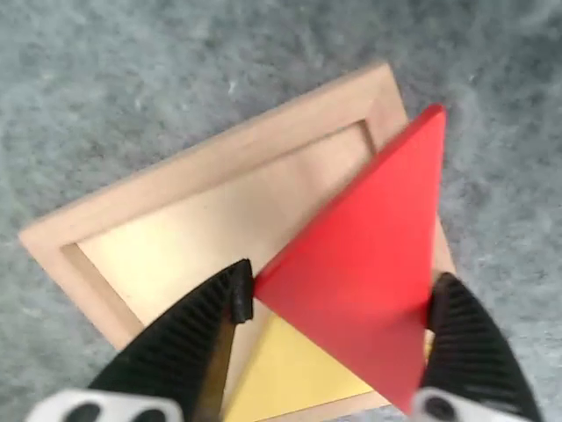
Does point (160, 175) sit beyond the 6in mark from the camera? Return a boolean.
false
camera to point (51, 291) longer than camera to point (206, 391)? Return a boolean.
true
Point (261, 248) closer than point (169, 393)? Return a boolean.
false
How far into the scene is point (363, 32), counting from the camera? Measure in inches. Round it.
4
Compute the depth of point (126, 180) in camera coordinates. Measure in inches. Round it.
5
